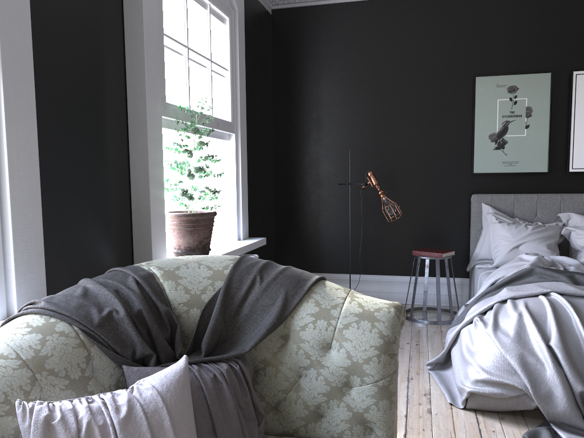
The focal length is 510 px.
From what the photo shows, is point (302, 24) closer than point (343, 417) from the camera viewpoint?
No

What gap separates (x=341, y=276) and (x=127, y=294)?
4446mm

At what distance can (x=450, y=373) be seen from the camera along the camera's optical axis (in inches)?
146

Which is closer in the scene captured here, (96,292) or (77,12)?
(96,292)

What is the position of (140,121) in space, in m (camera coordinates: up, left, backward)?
(0.66, 0.93, -3.10)

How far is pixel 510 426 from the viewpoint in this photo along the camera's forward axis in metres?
3.01

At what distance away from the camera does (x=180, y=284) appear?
2.05m

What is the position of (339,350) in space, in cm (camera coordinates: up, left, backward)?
(-49, -19, -204)

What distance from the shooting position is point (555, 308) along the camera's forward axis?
3.25 metres

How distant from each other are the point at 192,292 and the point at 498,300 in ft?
7.74

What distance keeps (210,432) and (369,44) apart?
5130 mm

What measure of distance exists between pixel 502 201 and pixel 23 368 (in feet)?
16.8

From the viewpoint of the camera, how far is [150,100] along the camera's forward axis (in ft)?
10.3

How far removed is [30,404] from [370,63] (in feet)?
17.6

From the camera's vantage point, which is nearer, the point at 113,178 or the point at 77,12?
the point at 77,12

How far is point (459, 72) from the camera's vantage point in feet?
18.5

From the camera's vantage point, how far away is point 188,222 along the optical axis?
348 centimetres

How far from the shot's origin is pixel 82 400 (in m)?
1.44

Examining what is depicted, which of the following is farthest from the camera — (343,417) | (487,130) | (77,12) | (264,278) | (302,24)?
(302,24)

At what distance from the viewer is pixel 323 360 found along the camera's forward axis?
2.06 meters

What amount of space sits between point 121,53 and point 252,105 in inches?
98.1

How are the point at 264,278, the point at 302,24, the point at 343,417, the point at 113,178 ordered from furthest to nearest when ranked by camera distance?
1. the point at 302,24
2. the point at 113,178
3. the point at 264,278
4. the point at 343,417

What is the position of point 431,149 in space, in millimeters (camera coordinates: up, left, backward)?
(910, -1598, -5793)
